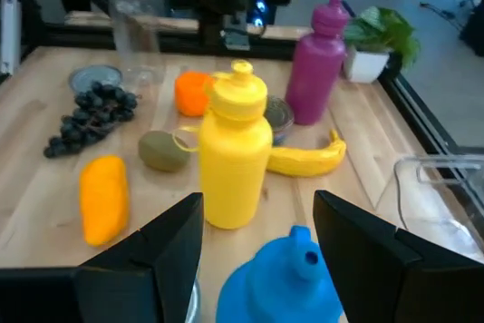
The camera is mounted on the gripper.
Q: Splitting the image with a vertical line between the banana and the kiwi, is the banana in the right or left part?
A: right
Q: If you sort the banana and the kiwi by negative x ascending, which is at index 0, the banana or the kiwi?
A: the banana
